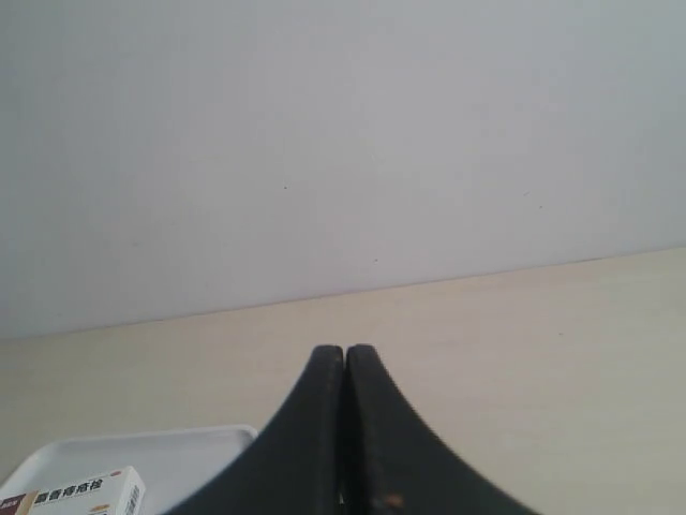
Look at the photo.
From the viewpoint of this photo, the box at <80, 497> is 43.7 cm away.
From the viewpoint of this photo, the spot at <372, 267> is 67.3 cm away.
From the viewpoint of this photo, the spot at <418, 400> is 48.1 cm away.
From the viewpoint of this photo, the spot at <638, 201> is 59.2 cm away.
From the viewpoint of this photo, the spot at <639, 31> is 51.6 cm away.
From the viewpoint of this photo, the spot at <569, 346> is 50.1 cm away.
